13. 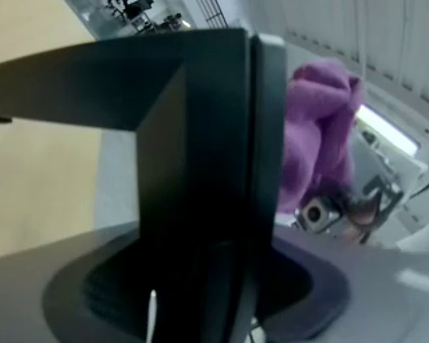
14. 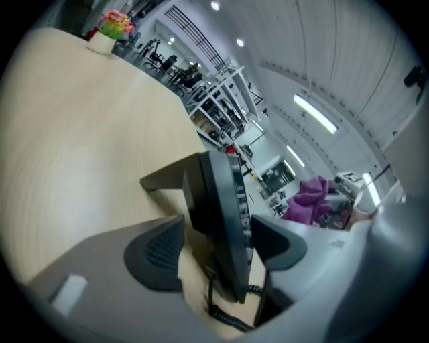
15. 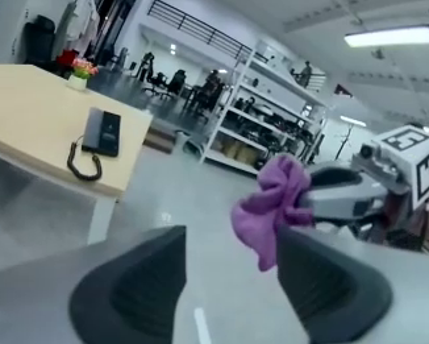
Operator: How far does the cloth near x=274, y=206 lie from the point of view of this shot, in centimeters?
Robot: 19.9
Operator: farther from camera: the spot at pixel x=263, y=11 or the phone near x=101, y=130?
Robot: spot at pixel x=263, y=11
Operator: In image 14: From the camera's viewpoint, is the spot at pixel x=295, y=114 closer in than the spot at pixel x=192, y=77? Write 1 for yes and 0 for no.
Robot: 1
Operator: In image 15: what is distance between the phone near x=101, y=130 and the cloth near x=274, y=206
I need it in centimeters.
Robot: 59.5
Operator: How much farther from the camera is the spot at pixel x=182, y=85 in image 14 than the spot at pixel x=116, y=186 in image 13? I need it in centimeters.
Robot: 175.4
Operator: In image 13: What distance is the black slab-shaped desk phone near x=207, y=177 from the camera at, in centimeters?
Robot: 6.3
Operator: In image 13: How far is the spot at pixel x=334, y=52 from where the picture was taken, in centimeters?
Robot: 209.2
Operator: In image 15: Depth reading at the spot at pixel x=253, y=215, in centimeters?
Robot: 21.0
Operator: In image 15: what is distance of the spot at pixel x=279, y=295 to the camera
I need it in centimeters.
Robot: 136.3
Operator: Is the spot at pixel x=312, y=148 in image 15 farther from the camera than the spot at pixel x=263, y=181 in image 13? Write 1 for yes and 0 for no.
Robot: 1
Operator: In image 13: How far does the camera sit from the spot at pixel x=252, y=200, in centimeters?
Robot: 6.6
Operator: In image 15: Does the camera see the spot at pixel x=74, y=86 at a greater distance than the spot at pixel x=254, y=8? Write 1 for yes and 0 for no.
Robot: 0
